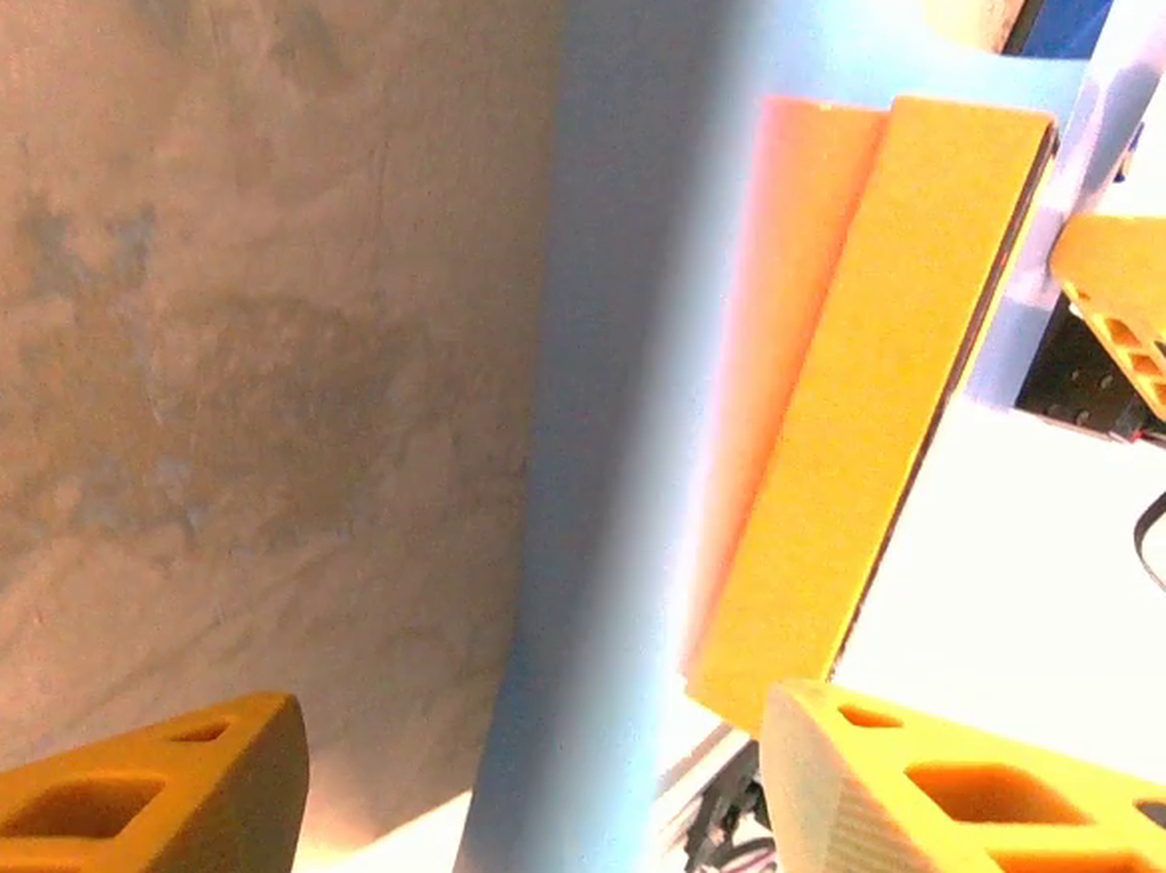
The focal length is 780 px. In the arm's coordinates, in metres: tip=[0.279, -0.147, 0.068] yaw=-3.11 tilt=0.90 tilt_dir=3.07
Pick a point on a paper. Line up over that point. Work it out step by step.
Paper: pixel (628, 559)
Where the gripper would land: (257, 536)
Error right in the image ≈ 0.081 m
Error up in the image ≈ -0.046 m
Image right, in the arm's axes = (cos(yaw), sin(yaw)) = (cos(-3.11), sin(-3.11)) = (-1.000, -0.032)
Image up, in the arm's axes = (-sin(yaw), cos(yaw)) = (0.032, -1.000)
Move = error right × image right + error up × image up = 0.081 × (-1.000, -0.032) + (-0.046) × (0.032, -1.000) = (-0.082, 0.043) m
Goal = tip + move = (0.279, -0.147) + (-0.082, 0.043) = (0.197, -0.104) m
Distance to move = √((-0.082)² + 0.043²) = 0.093 m
Lined up before moving (within 0.02 m)? 0.093 ≥ 0.02, so no
